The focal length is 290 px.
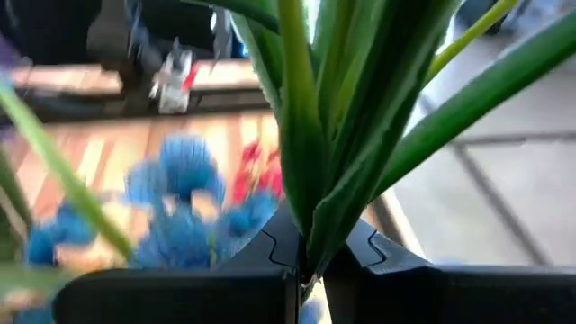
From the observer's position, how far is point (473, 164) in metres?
1.736

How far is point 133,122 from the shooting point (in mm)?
544

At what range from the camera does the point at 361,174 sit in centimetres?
6.7

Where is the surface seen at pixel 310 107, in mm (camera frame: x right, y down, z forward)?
(6, -12, 70)

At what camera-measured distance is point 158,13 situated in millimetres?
1288

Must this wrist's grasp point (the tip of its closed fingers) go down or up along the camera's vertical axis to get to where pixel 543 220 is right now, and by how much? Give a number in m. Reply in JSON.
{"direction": "down", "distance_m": 0.298}

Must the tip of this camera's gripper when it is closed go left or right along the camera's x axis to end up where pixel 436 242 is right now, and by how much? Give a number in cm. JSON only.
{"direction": "right", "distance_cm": 69.8}

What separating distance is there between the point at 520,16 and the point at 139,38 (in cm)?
353.6

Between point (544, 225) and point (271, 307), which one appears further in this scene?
point (544, 225)

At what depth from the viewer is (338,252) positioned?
0.240ft

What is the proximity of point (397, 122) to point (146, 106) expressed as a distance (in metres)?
0.571

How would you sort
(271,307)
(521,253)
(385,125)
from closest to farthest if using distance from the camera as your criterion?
1. (271,307)
2. (385,125)
3. (521,253)

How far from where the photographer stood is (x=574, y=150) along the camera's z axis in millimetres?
1877

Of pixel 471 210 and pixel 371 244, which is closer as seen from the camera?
pixel 371 244

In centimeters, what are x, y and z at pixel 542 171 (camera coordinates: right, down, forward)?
(153.4, 7.1, 173.5)

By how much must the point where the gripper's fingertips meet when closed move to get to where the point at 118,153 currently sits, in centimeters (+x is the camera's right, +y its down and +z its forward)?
(-29.3, -2.9, 38.2)

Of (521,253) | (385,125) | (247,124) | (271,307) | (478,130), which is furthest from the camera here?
(478,130)

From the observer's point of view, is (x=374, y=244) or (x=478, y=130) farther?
(x=478, y=130)

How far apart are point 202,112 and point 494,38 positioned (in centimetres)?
338.4

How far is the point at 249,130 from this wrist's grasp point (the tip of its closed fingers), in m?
0.457

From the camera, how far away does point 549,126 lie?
203.8 centimetres

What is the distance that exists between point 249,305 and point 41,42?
174.6 cm

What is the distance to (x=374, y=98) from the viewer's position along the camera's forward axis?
61mm

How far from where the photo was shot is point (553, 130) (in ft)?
6.594

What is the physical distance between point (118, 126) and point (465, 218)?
5.188 feet

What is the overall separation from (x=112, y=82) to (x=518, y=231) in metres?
1.816

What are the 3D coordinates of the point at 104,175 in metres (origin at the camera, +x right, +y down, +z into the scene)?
(-0.286, 0.026, 0.460)
